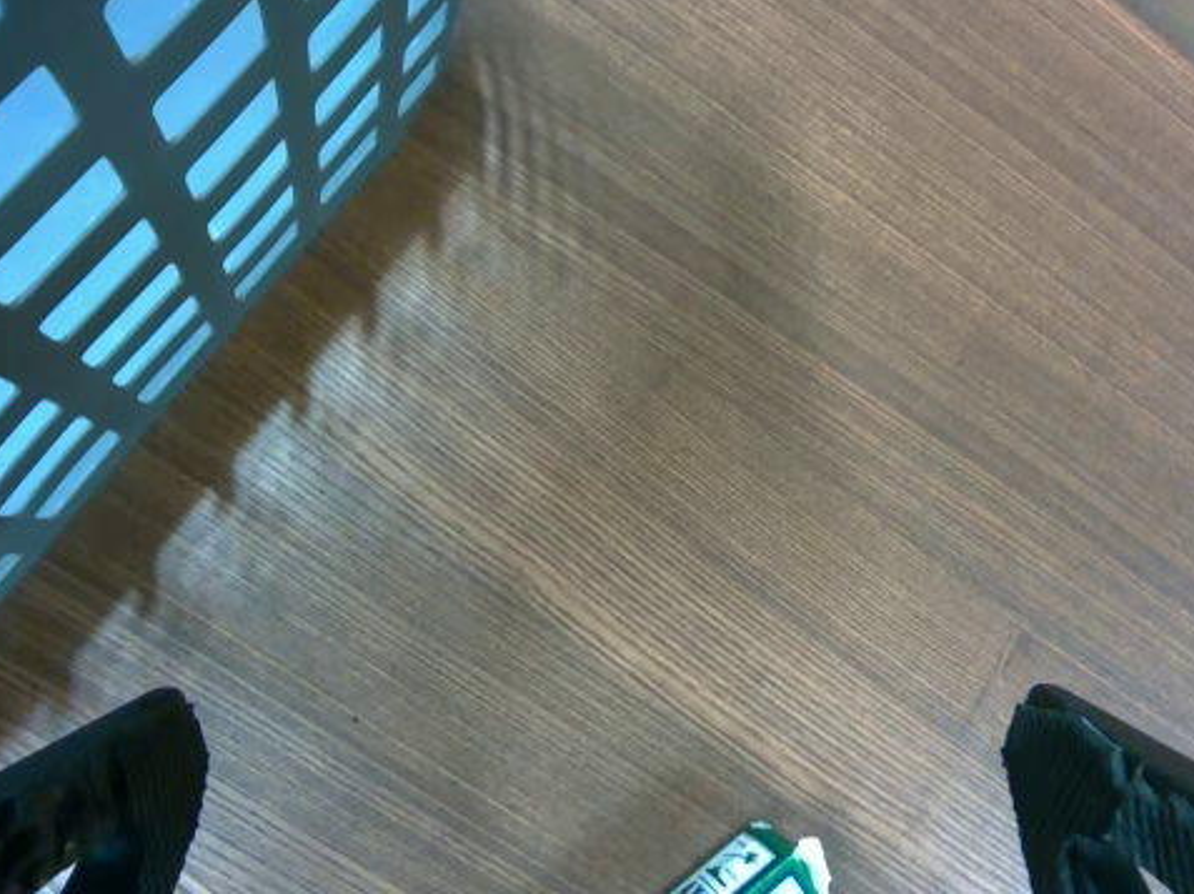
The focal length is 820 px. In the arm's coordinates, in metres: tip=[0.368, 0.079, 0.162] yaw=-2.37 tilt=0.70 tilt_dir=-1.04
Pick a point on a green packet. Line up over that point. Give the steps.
Green packet: pixel (784, 857)
Spot straight below the gripper: (497, 664)
Offset right in the picture ≈ 0.086 m
Offset up in the picture ≈ -0.055 m
Picture right, in the arm's axes = (cos(yaw), sin(yaw)) = (cos(-2.37), sin(-2.37)) = (-0.717, -0.697)
Picture up, in the arm's axes = (-sin(yaw), cos(yaw)) = (0.697, -0.717)
Move = offset right × picture right + offset up × picture up = 0.086 × (-0.717, -0.697) + (-0.055) × (0.697, -0.717) = (-0.100, -0.021) m
Goal = tip + move = (0.368, 0.079) + (-0.100, -0.021) = (0.268, 0.058) m
Distance to move = √((-0.100)² + (-0.021)²) = 0.102 m
Lined up already (within 0.02 m)? 0.102 ≥ 0.02, so no
